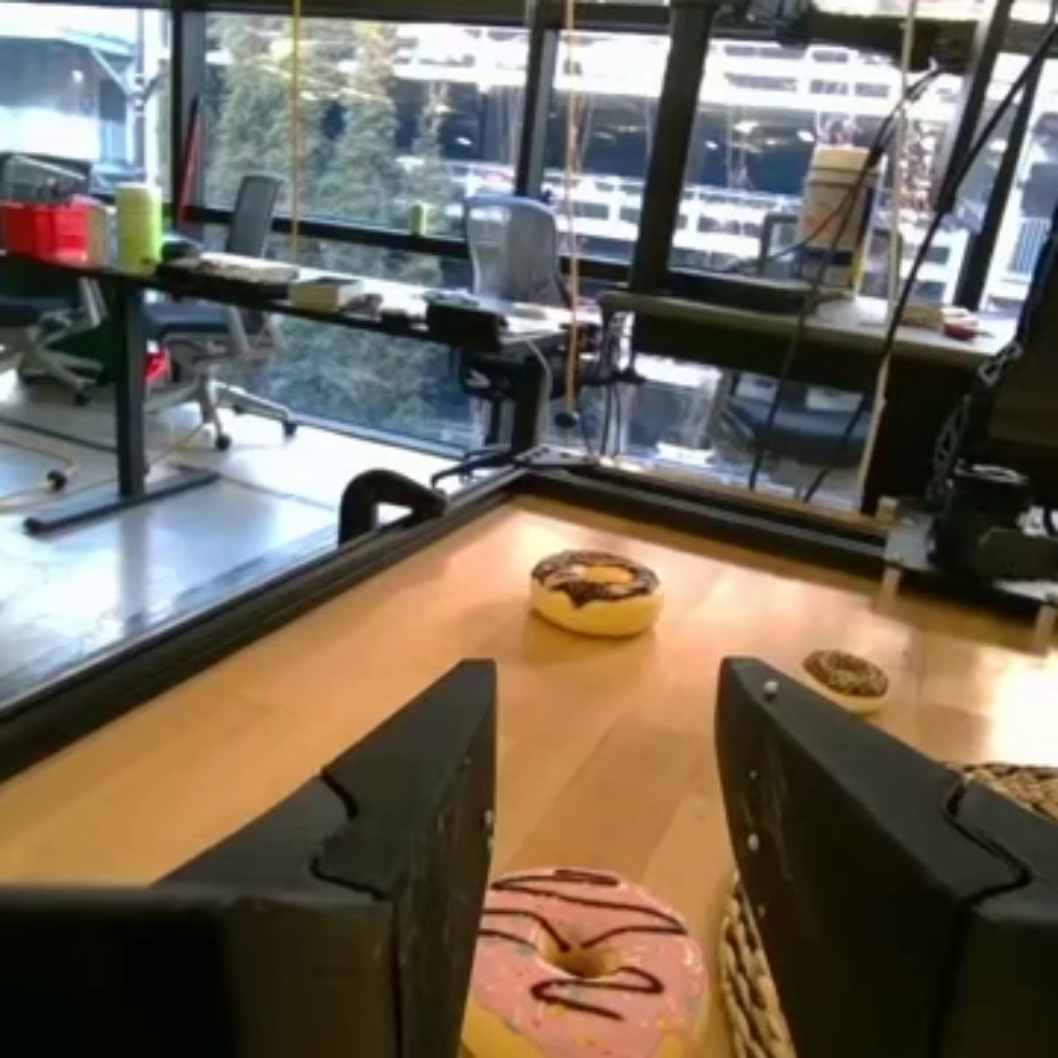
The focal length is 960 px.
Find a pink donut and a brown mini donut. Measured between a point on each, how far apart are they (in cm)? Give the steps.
Pink donut: at (589, 956), depth: about 29.4 cm
Brown mini donut: at (847, 677), depth: about 54.0 cm
Gap in the image plane: about 17.5 cm
Depth gap = 54.0 - 29.4 = 24.6 cm
Straight-line distance = sqrt(gap in the image plane^2 + depth gap^2) = sqrt(17.5^2 + 24.6^2) = 30.2 cm
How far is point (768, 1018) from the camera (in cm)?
30.7
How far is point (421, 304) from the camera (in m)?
2.039
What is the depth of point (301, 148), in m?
3.393
